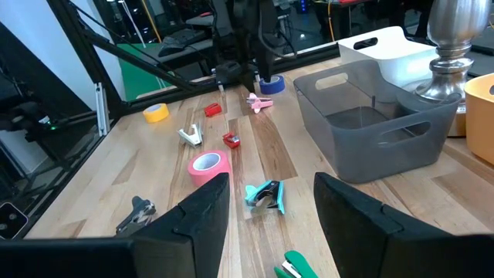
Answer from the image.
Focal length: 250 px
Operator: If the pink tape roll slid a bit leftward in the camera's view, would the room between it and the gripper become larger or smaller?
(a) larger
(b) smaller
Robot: a
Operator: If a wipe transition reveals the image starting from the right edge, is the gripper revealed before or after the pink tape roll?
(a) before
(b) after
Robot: a
